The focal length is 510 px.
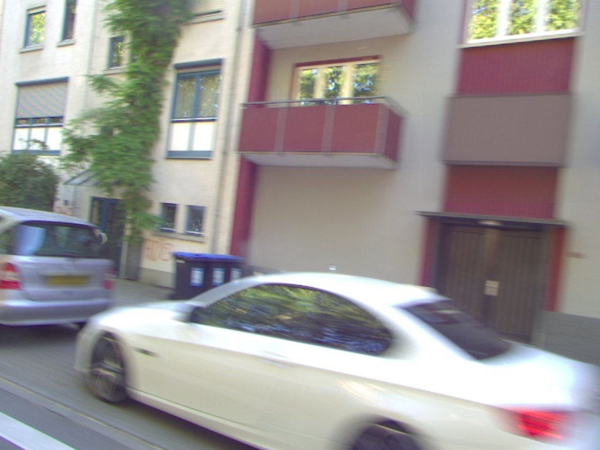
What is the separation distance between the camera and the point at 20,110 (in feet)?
60.4

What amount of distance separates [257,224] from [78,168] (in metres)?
6.75

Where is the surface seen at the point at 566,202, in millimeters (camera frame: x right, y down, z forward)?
(4805, -396, 9213)

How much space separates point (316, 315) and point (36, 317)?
3.98 meters

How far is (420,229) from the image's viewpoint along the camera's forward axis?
1066 centimetres

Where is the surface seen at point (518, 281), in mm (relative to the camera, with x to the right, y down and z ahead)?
(4182, 1032, 9688)

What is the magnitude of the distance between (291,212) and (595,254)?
657 centimetres

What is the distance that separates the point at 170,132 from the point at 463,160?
25.6ft

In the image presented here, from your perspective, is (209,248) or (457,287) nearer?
(457,287)

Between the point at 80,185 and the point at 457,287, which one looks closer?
the point at 457,287

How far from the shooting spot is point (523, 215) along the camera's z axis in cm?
982

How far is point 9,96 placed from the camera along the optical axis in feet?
61.8

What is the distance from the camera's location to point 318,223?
12.2m

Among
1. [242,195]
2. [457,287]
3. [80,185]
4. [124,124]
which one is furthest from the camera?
[80,185]

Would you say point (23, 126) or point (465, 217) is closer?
point (465, 217)

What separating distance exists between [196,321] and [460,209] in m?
7.62

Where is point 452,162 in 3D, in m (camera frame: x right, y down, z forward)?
(3.17, -1.23, 10.71)

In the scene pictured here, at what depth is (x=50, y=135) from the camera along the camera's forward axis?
1736 cm

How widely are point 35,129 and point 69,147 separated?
2221 millimetres

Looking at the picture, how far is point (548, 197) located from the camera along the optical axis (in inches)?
379

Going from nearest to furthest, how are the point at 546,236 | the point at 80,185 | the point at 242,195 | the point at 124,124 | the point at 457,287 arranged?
the point at 546,236, the point at 457,287, the point at 242,195, the point at 124,124, the point at 80,185

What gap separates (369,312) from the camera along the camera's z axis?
3.45m

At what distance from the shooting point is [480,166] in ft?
42.5
